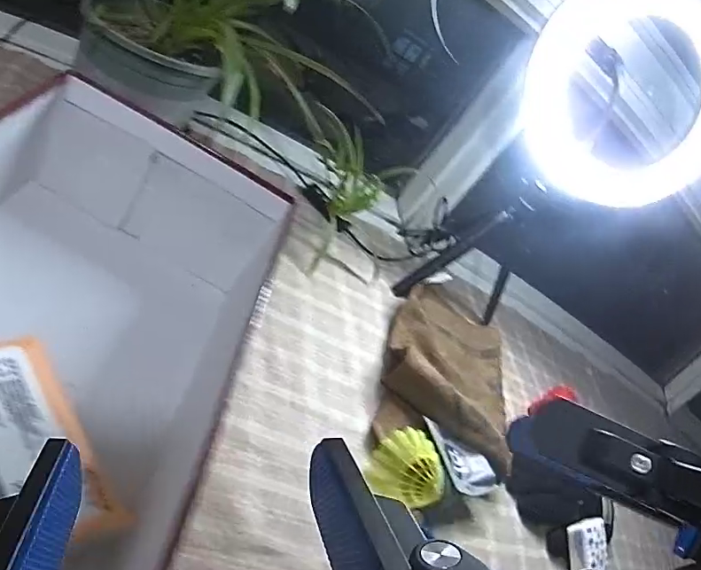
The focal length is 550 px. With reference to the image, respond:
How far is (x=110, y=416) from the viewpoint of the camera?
284 mm

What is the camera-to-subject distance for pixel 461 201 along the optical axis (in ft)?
2.277

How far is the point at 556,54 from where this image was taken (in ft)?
1.483

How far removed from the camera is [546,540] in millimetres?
489

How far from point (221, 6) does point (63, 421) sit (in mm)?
376

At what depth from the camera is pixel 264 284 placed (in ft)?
0.941

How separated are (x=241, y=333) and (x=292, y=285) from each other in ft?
0.757

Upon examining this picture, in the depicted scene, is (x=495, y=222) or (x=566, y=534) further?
(x=495, y=222)

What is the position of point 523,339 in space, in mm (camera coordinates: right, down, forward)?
(256, 74, 772)

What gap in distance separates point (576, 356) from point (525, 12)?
1.884 ft

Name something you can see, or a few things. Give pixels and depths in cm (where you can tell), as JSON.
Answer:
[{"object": "dark red box", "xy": [208, 339]}, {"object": "potted plant", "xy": [146, 65], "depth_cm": 39.2}, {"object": "black glove", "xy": [554, 492], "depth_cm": 51.1}, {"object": "small patterned tissue pack", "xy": [589, 536], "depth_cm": 47.2}, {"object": "bright ring light", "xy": [629, 87]}]

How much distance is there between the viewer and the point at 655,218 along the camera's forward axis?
32.20 inches

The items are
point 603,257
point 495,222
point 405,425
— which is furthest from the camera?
point 603,257

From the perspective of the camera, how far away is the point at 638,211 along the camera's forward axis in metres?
0.804

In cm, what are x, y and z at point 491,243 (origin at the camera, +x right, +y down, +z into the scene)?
(21.5, -6.2, 80.6)

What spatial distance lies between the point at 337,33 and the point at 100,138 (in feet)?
1.094

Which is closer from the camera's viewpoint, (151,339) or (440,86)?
(151,339)

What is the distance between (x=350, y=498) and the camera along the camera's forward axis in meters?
0.097
